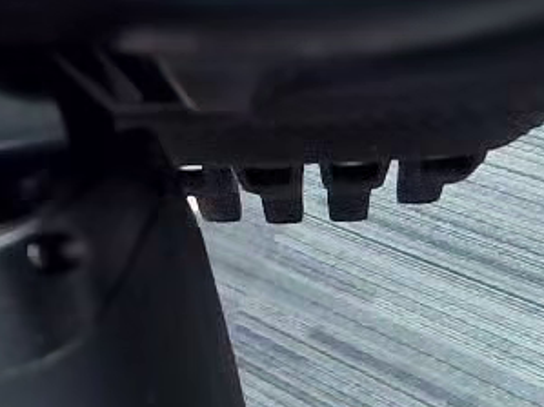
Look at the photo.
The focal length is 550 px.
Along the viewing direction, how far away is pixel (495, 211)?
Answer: 58.8 cm
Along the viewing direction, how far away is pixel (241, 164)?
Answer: 8.5 cm
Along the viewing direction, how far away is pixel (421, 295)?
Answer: 59.0 cm
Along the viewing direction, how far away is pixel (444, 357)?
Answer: 56.2 cm
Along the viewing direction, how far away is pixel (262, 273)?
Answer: 66.8 cm
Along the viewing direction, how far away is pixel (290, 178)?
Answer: 10.6 cm
